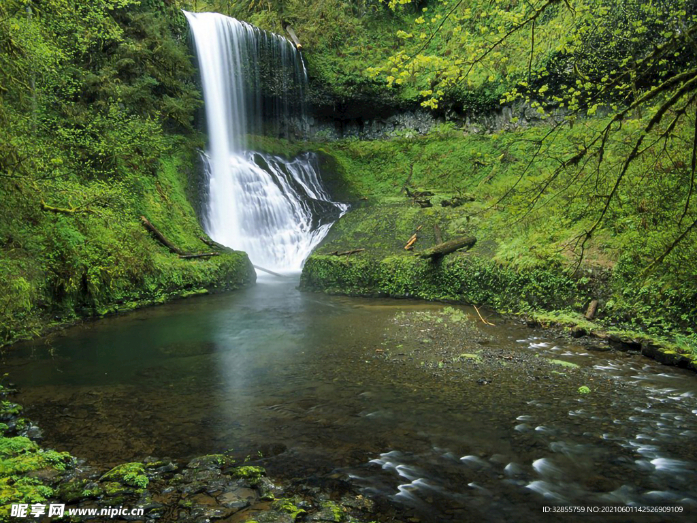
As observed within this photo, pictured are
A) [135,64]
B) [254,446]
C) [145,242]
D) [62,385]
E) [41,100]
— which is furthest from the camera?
[135,64]

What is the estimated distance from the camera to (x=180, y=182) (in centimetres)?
1680

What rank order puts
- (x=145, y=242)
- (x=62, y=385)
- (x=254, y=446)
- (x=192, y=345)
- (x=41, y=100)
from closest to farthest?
(x=254, y=446) < (x=62, y=385) < (x=192, y=345) < (x=41, y=100) < (x=145, y=242)

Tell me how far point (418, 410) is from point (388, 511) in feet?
6.11

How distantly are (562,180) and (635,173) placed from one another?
8.37 ft

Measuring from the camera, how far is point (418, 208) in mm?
15508

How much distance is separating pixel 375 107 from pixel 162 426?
883 inches

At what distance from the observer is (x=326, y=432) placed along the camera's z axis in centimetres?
473

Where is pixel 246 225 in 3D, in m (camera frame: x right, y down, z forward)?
(-4.01, -1.41, 17.83)

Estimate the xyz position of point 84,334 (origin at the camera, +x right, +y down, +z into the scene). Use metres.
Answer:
(-5.17, 1.43, 8.87)

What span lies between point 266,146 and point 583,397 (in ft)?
62.3

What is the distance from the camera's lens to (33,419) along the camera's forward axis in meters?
5.01

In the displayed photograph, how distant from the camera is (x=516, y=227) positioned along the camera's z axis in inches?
452

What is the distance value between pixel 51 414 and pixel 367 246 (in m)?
10.2

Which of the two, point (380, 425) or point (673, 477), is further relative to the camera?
point (380, 425)

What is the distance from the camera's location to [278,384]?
20.4 ft

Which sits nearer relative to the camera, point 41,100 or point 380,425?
point 380,425

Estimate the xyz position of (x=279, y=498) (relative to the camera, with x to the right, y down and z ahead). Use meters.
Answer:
(-0.55, 1.89, 3.60)

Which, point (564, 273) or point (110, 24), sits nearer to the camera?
point (564, 273)

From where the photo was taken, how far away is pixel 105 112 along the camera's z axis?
1380 cm

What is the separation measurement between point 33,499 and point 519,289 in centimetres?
927

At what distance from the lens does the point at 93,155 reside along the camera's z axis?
13.1m

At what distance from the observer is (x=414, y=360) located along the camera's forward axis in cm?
714
